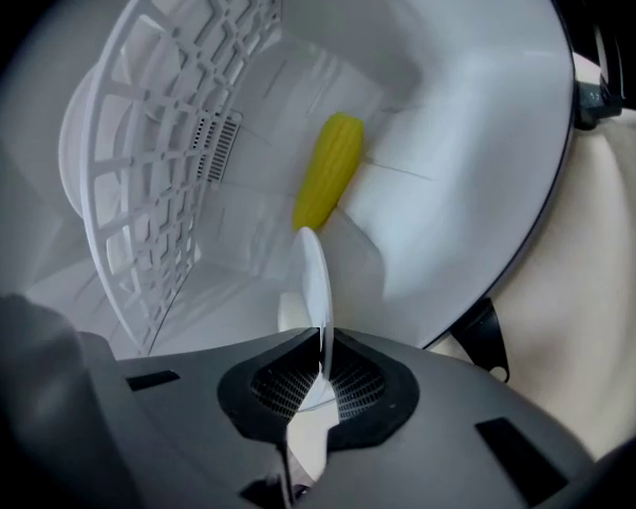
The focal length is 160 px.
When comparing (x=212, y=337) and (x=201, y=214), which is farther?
(x=201, y=214)

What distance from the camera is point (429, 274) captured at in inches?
2.77

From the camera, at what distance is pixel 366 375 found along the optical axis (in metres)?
0.066

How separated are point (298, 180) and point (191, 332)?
0.229m

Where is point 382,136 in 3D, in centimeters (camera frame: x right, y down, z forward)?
(6.5, -12.0, 13.3)

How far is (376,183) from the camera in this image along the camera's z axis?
0.127m

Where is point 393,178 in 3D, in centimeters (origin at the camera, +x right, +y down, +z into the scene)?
(5.8, -5.9, 11.0)

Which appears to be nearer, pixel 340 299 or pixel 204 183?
pixel 340 299

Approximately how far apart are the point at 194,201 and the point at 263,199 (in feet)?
0.287

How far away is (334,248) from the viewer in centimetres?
15.8

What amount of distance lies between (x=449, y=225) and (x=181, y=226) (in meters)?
0.238

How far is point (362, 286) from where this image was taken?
11.0 centimetres

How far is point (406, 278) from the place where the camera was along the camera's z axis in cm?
8.2

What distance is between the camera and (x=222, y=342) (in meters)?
0.161

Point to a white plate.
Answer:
(314, 282)

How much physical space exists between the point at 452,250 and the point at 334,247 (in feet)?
0.352

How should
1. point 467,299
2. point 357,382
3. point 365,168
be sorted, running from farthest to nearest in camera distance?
point 365,168 → point 357,382 → point 467,299

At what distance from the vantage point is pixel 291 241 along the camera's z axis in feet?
0.795
